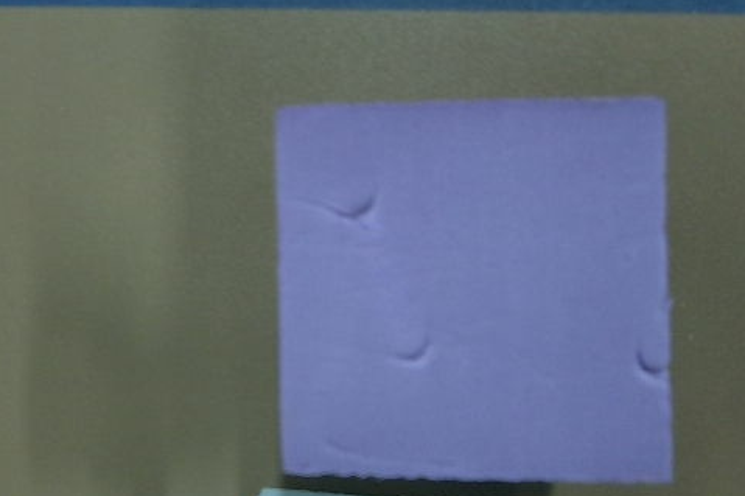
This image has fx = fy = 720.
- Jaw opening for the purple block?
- 6.1 centimeters
